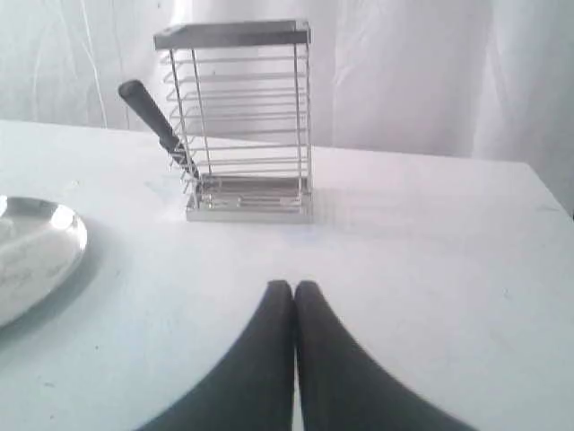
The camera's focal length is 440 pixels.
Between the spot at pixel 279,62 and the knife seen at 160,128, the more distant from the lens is the spot at pixel 279,62.
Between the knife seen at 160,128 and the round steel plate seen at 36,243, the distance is 0.170 metres.
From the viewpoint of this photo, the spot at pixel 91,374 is 0.319 metres away.
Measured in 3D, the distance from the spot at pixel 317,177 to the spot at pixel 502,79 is 0.337 metres.
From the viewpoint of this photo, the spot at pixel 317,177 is 0.639 metres away.
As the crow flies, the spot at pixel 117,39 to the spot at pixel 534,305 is 0.744 metres.
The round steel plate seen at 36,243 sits 0.451 metres from the camera.
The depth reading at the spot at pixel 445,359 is 0.350 metres.
